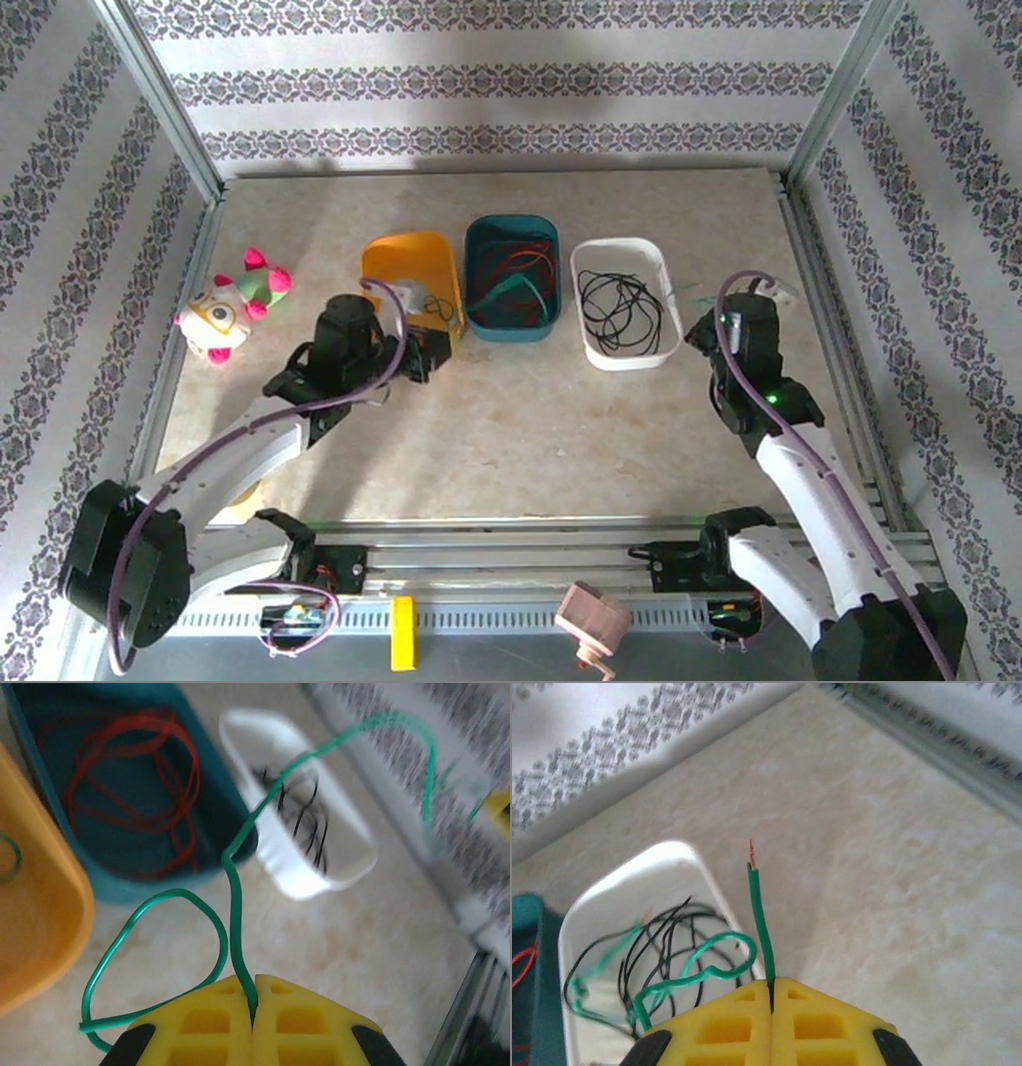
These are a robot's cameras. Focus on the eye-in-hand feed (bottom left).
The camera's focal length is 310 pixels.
Work out how far pixel x=235, y=823 is from the camera's viewpoint. Measure in cm. Reply in plain English.
=> Seen from the camera, pixel x=235, y=823 lies at a depth of 31.4 centimetres.
Estimate how far from the lens pixel x=99, y=754 is. Measure in cm. Reply in plain English.
=> The z-distance from the camera to pixel x=99, y=754 is 30.8 centimetres.
From where the camera is, is the white tray at x=351, y=854 the more distant one compared to the teal tray at x=120, y=886? Reply YES or NO.
=> YES
What's the depth of pixel x=422, y=1048 in this frame? Measure in cm. Reply in plain English.
=> From the look of it, pixel x=422, y=1048 is 38.1 centimetres from the camera.
